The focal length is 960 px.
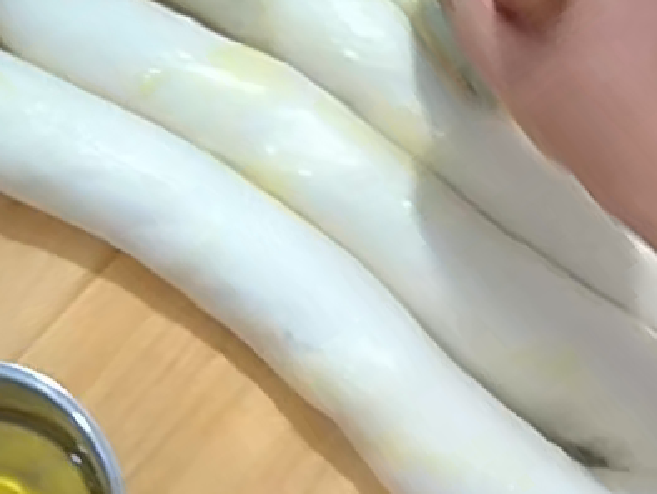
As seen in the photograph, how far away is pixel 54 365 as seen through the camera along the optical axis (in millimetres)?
460

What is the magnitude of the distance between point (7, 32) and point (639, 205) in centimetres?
31.6

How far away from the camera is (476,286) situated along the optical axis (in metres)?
0.46

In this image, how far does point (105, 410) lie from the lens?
459mm

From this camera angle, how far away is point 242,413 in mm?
474

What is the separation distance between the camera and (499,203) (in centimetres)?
49.0

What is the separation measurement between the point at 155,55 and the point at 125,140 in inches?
2.10

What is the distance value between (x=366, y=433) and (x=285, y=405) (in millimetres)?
52

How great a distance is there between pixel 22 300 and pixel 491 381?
23.1 centimetres

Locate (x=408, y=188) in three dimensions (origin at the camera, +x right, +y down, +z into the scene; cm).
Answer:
(3.7, -2.8, 46.5)

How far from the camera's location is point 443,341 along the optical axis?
18.46 inches

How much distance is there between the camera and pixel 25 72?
0.45 metres

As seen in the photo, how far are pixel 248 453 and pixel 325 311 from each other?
8.2 centimetres

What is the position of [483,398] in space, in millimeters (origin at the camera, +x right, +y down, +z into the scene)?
(68, 68, 450)

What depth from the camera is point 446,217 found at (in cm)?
46.9

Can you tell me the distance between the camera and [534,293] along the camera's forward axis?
466 millimetres

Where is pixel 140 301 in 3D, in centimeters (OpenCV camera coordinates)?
(-9.5, 2.8, 47.9)

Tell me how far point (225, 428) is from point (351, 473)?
0.211 ft
